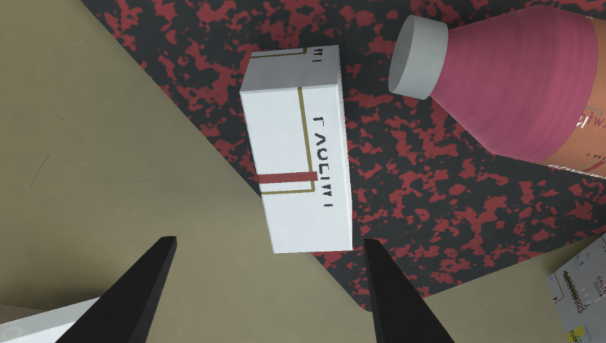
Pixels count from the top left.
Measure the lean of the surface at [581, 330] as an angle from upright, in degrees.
approx. 0 degrees
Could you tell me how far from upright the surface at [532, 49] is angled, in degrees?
approx. 33 degrees
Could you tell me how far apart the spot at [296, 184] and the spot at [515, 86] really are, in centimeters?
approx. 10 centimetres
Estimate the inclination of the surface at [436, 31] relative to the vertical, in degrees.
approx. 20 degrees
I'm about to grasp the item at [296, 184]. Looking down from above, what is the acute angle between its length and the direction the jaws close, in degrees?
approx. 83 degrees
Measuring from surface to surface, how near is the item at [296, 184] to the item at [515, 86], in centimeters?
approx. 2 centimetres
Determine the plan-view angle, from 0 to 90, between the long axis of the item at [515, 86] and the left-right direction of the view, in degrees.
approx. 13 degrees
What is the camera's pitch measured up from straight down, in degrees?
approx. 37 degrees
